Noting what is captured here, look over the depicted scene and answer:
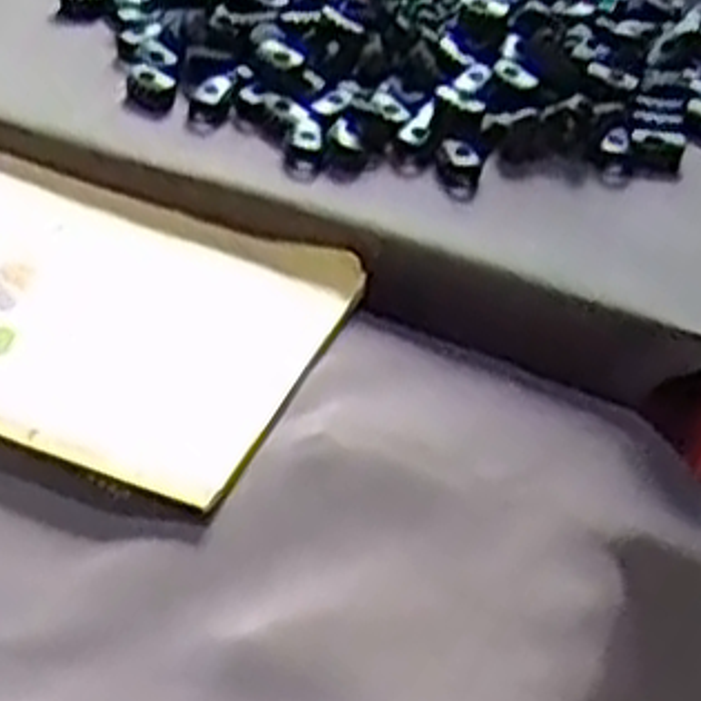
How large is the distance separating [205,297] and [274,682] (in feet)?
0.55

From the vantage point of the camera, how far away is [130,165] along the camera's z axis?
0.57 meters

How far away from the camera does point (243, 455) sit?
0.46 metres

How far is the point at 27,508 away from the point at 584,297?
0.696 feet

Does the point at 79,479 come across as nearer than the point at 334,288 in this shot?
Yes

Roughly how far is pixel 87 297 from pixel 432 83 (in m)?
0.19

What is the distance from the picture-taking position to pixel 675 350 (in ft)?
1.72

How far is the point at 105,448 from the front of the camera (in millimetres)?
460

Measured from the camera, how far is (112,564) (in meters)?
0.43

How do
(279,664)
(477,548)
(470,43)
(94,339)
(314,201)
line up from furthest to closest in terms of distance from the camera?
(470,43) → (314,201) → (94,339) → (477,548) → (279,664)

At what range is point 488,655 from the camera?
0.42 m

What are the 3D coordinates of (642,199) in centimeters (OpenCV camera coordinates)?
(11.4, -5.9, 58.1)

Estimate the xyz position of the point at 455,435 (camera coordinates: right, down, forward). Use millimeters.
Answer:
(34, 28, 481)

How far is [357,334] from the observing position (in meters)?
0.54

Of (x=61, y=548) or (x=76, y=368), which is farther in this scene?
(x=76, y=368)

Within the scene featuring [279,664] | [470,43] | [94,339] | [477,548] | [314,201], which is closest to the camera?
[279,664]

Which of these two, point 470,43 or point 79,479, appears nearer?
point 79,479

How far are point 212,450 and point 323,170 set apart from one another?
6.13 inches

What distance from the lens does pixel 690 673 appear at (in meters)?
0.46

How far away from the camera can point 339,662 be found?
16.15 inches

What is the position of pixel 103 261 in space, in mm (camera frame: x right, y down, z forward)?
(-92, -33, 534)

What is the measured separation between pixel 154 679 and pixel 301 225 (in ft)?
0.69

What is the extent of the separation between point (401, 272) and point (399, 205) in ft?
0.09
